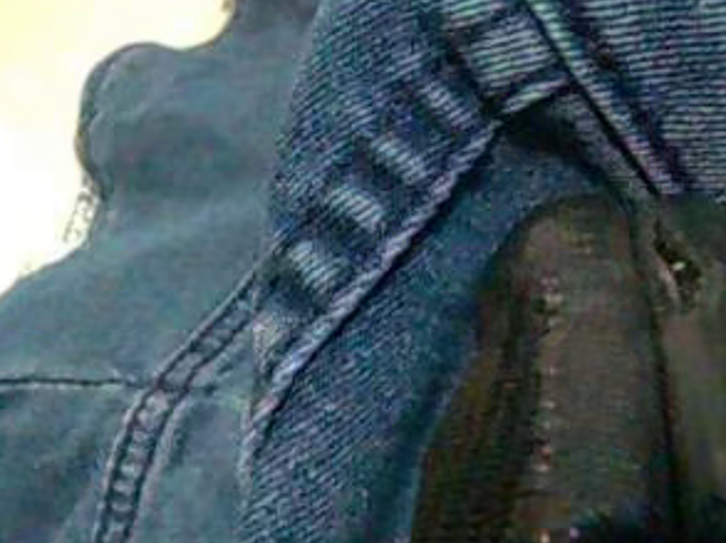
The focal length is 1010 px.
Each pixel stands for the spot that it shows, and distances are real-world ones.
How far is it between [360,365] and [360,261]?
0.40 inches

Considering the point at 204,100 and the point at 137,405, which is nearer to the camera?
the point at 137,405

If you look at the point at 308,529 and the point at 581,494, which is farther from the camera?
the point at 308,529

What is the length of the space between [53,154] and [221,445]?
0.23m

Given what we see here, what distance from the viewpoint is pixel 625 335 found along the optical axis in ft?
0.24

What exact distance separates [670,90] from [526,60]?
0.01 meters

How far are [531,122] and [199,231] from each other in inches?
7.47

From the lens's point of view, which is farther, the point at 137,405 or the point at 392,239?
the point at 137,405

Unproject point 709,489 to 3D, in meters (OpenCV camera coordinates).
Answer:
(0.021, 0.013, 0.059)

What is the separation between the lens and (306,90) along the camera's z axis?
103 millimetres

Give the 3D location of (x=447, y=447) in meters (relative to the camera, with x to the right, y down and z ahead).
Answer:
(0.006, 0.012, 0.073)

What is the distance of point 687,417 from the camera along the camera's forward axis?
6.3 centimetres

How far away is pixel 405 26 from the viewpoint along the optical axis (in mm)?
97

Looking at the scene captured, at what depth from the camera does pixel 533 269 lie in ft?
0.28

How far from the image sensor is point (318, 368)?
0.328ft

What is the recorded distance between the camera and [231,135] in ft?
0.98

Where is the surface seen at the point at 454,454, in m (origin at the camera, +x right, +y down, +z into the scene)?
(0.006, 0.012, 0.071)

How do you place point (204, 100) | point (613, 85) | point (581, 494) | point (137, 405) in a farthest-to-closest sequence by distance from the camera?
point (204, 100), point (137, 405), point (613, 85), point (581, 494)

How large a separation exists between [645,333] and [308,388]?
3.6 centimetres

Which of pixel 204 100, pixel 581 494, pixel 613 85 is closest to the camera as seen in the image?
pixel 581 494

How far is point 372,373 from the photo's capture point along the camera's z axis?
0.10 meters

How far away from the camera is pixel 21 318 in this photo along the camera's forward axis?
0.895 feet
